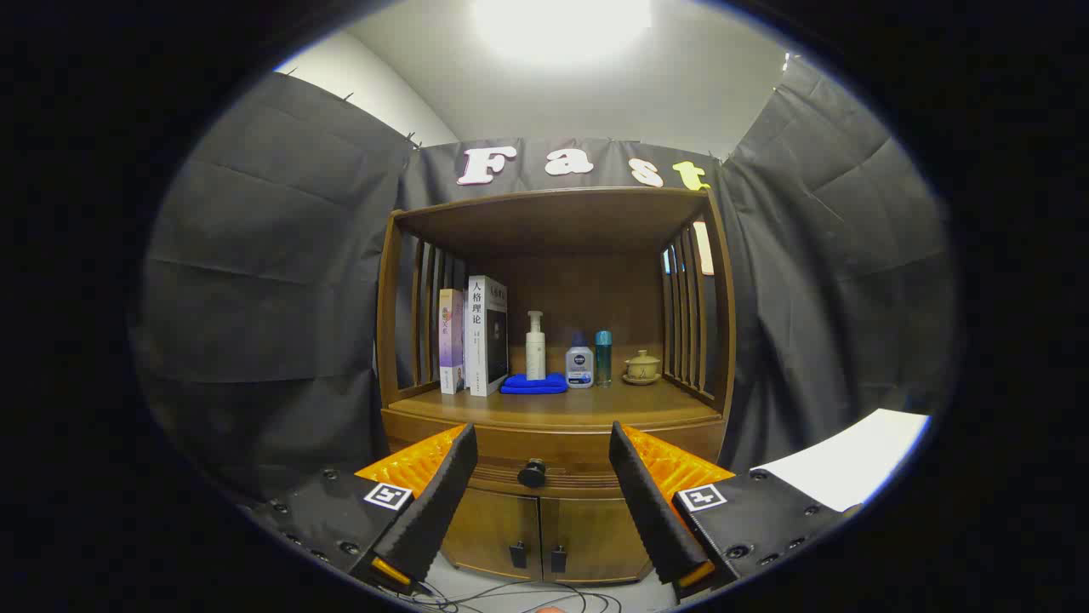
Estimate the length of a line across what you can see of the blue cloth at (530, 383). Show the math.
True span ≈ 12.9 cm
Opposite edges: (504, 383), (567, 383)
Apparent span = 567 - 504 = 63 px
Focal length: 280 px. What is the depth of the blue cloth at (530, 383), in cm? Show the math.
Distance = focal length × true span / apparent span = 280 × 12.9 / 63 = 57.3 cm
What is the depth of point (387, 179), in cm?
103.8
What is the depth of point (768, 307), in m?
0.97
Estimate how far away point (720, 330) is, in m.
0.37
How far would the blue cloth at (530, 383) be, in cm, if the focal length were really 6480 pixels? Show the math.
Distance = focal length × true span / apparent span = 6480 × 12.9 / 63 = 1326.9 cm
